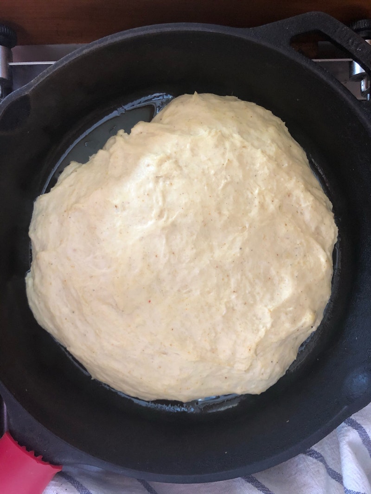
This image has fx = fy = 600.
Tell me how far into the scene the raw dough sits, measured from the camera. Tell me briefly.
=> 16.7in or so.
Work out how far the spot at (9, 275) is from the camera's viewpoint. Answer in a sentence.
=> It's roughly 18.9in from the lens.
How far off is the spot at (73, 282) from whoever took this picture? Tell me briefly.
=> Maybe 17.1in.
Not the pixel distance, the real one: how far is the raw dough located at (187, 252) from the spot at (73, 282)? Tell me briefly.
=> About 3.4in, straight-line.
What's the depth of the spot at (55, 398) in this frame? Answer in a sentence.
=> Its depth is about 18.3in.
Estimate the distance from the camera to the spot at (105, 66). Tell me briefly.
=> Depth: 17.8in.
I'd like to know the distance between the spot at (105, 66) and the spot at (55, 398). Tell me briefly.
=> About 10.2in, straight-line.
